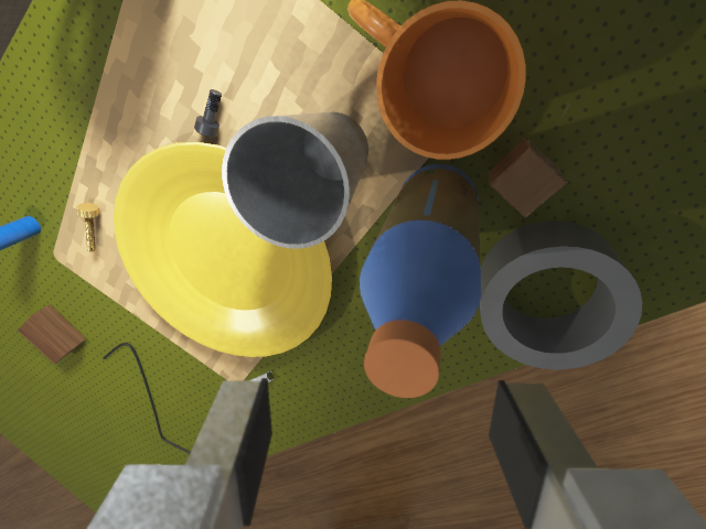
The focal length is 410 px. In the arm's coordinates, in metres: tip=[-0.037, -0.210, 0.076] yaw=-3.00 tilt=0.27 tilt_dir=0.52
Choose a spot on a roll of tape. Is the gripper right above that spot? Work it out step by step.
Roll of tape: pixel (574, 328)
Going straight down, the gripper lands at: (396, 348)
Offset right in the image ≈ 0.122 m
Offset up in the image ≈ -0.100 m (as if seen from straight overhead; perspective puts the point's pixel above the landing spot)
Image right, in the arm's axes = (cos(yaw), sin(yaw)) = (cos(-3.00), sin(-3.00)) = (-0.990, -0.141)
Image up, in the arm's axes = (-sin(yaw), cos(yaw)) = (0.141, -0.990)
Move = offset right × image right + offset up × image up = 0.122 × (-0.990, -0.141) + (-0.100) × (0.141, -0.990) = (-0.135, 0.082) m
Goal = tip + move = (-0.037, -0.210) + (-0.135, 0.082) = (-0.172, -0.128) m
Distance to move = √((-0.135)² + 0.082²) = 0.158 m
Lined up (within 0.02 m)? 0.158 ≥ 0.02, so no
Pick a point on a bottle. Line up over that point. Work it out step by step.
Bottle: pixel (421, 279)
Going straight down, the gripper lands at: (396, 348)
Offset right in the image ≈ 0.005 m
Offset up in the image ≈ 0.010 m
Image right, in the arm's axes = (cos(yaw), sin(yaw)) = (cos(-3.00), sin(-3.00)) = (-0.990, -0.141)
Image up, in the arm's axes = (-sin(yaw), cos(yaw)) = (0.141, -0.990)
Move = offset right × image right + offset up × image up = 0.005 × (-0.990, -0.141) + 0.010 × (0.141, -0.990) = (-0.004, -0.011) m
Goal = tip + move = (-0.037, -0.210) + (-0.004, -0.011) = (-0.041, -0.221) m
Distance to move = √((-0.004)² + (-0.011)²) = 0.012 m
Lined up to begin with (within 0.02 m)? 0.012 < 0.02, so yes
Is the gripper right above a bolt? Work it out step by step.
Bolt: pixel (209, 116)
Going straight down, the gripper lands at: (396, 348)
Offset right in the image ≈ -0.189 m
Offset up in the image ≈ 0.050 m
Image right, in the arm's axes = (cos(yaw), sin(yaw)) = (cos(-3.00), sin(-3.00)) = (-0.990, -0.141)
Image up, in the arm's axes = (-sin(yaw), cos(yaw)) = (0.141, -0.990)
Move = offset right × image right + offset up × image up = -0.189 × (-0.990, -0.141) + 0.050 × (0.141, -0.990) = (0.194, -0.023) m
Goal = tip + move = (-0.037, -0.210) + (0.194, -0.023) = (0.157, -0.233) m
Distance to move = √(0.194² + (-0.023)²) = 0.195 m
Lined up (within 0.02 m)? 0.195 ≥ 0.02, so no
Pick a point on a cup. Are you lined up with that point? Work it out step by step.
Cup: pixel (295, 175)
Going straight down, the gripper lands at: (396, 348)
Offset right in the image ≈ -0.109 m
Offset up in the image ≈ 0.012 m
Image right, in the arm's axes = (cos(yaw), sin(yaw)) = (cos(-3.00), sin(-3.00)) = (-0.990, -0.141)
Image up, in the arm's axes = (-sin(yaw), cos(yaw)) = (0.141, -0.990)
Move = offset right × image right + offset up × image up = -0.109 × (-0.990, -0.141) + 0.012 × (0.141, -0.990) = (0.110, 0.003) m
Goal = tip + move = (-0.037, -0.210) + (0.110, 0.003) = (0.073, -0.207) m
Distance to move = √(0.110² + 0.003²) = 0.110 m
Lined up (within 0.02 m)? 0.110 ≥ 0.02, so no
